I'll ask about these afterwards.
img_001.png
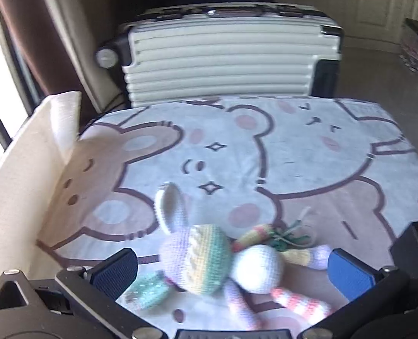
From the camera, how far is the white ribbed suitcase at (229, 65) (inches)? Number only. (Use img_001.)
22.5
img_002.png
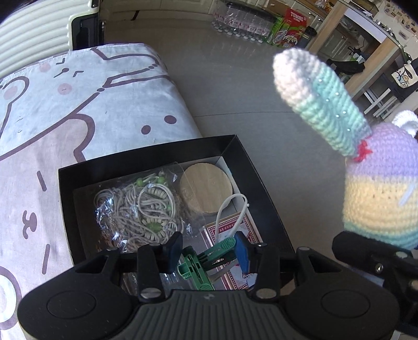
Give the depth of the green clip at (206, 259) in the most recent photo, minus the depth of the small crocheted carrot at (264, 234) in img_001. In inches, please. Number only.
-8.7
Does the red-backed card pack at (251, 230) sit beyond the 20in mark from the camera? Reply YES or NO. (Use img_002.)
NO
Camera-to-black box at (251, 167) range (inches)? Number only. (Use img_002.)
8.4
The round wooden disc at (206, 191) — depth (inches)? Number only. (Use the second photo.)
9.2
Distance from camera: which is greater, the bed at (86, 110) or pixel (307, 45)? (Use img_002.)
pixel (307, 45)
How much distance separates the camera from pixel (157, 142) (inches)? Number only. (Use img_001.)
21.2
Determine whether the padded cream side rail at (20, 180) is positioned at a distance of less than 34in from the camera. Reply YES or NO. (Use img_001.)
YES
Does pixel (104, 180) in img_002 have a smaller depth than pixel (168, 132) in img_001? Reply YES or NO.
YES
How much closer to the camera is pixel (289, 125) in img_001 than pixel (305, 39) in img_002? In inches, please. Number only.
21.7
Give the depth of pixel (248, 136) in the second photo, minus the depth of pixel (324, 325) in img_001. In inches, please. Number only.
20.5
